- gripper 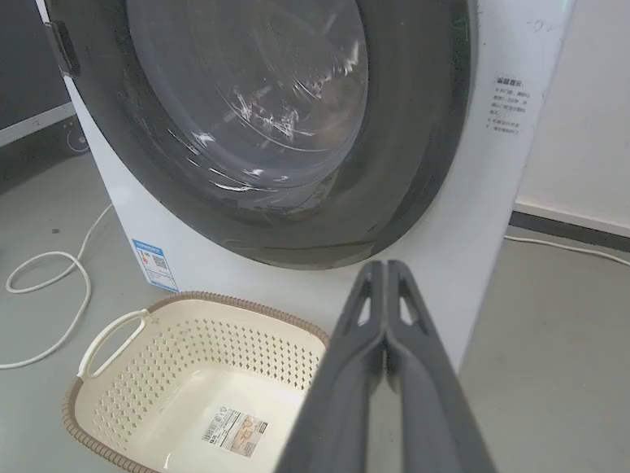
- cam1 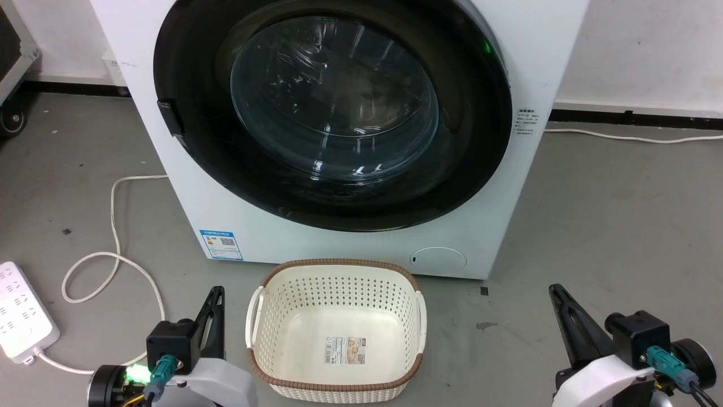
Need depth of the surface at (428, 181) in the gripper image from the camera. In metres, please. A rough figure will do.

Approx. 0.35 metres.

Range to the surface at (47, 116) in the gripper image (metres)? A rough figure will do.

Approx. 1.21 metres.

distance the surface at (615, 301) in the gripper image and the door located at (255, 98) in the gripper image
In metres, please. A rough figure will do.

Approx. 0.79 metres.

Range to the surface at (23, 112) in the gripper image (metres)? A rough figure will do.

Approx. 1.16 metres.

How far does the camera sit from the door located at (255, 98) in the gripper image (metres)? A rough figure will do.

Approx. 0.51 metres.

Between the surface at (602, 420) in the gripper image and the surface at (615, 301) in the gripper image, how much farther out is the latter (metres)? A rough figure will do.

Approx. 0.18 metres.

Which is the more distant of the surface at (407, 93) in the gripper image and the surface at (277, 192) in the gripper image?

The surface at (277, 192) in the gripper image.

